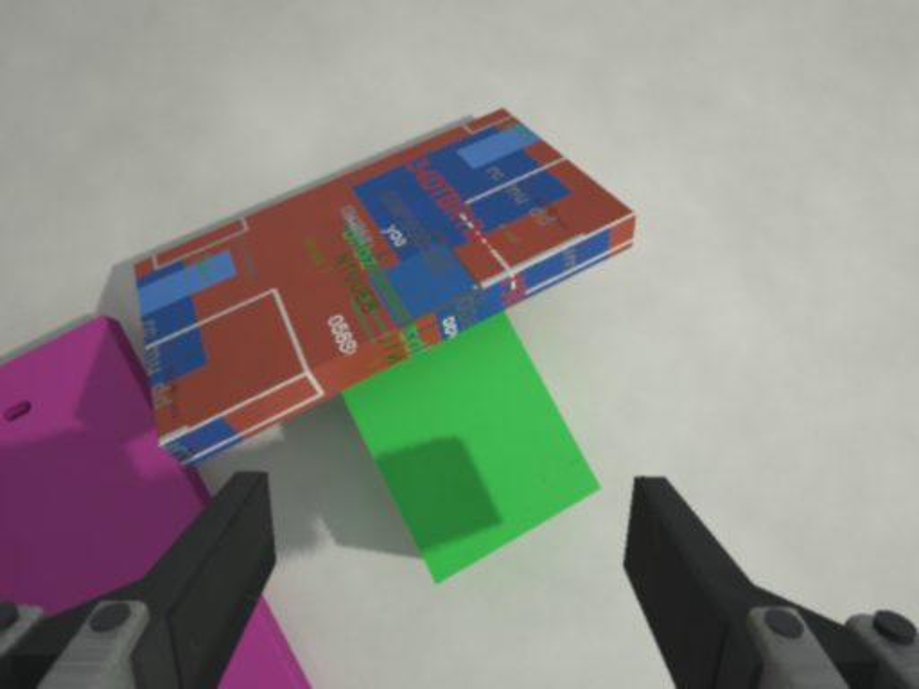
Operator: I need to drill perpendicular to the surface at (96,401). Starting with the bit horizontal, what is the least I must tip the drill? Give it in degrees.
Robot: 90
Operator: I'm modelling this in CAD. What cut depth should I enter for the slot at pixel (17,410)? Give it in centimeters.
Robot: 0.5
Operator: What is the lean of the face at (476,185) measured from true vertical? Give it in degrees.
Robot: 60
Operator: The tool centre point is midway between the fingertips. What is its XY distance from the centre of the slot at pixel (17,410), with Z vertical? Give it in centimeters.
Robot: 12.9
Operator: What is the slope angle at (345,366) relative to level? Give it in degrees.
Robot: 59
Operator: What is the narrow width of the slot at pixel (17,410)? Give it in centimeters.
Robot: 0.4
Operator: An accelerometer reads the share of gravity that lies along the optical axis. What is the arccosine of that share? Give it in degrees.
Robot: 12
